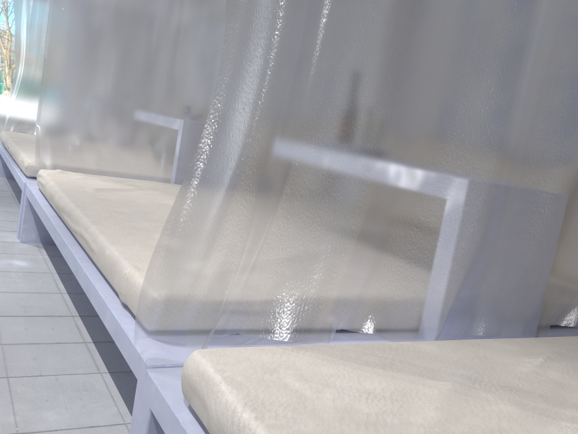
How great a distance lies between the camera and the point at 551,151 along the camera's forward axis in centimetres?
162

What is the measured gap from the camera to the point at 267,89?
1.10 meters

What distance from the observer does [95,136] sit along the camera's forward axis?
10.3ft

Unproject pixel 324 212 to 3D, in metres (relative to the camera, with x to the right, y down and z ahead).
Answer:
(0.07, -0.01, 1.27)

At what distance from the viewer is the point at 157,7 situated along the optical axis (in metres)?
3.16

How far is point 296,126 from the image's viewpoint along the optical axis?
3.96ft

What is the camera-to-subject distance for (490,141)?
1.41 m

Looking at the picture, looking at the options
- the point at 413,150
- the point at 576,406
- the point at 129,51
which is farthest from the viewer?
the point at 129,51

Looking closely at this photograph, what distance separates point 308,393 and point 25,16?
15.9 feet

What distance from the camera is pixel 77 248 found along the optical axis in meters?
1.91

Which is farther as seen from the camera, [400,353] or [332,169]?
[332,169]

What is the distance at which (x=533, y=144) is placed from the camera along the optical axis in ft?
5.27

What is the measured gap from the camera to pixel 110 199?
7.71 feet

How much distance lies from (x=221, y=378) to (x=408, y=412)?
289 mm

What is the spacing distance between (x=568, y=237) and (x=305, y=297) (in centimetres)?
86

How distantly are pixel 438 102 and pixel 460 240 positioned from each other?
33 cm

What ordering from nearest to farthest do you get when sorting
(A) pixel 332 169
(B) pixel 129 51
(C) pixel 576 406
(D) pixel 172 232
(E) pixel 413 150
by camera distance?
(C) pixel 576 406
(D) pixel 172 232
(A) pixel 332 169
(E) pixel 413 150
(B) pixel 129 51

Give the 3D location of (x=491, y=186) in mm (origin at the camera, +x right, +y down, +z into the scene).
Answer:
(485, -73, 1428)

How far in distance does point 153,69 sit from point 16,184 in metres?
2.14

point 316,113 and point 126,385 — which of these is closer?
point 316,113

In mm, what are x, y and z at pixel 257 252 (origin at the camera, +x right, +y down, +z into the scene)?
(-65, 72, 1219)

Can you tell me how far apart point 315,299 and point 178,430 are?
0.41m

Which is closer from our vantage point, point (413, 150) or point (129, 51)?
point (413, 150)
